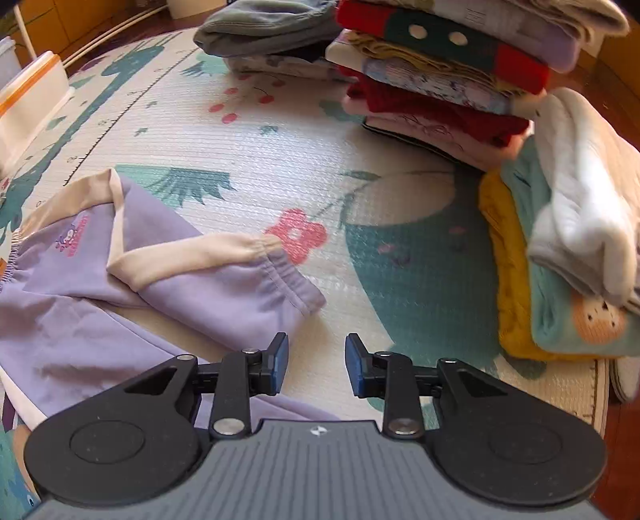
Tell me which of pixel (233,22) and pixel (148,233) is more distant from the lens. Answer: pixel (233,22)
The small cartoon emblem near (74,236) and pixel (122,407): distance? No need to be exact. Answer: 0.34 metres
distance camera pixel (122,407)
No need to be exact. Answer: 0.05 metres
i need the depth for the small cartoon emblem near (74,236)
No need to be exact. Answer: 0.28 metres
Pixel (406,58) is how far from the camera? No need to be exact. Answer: 0.21 metres
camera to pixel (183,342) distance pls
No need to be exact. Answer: 0.23 metres
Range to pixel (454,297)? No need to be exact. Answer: 0.24 metres
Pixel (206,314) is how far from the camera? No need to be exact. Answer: 0.22 metres
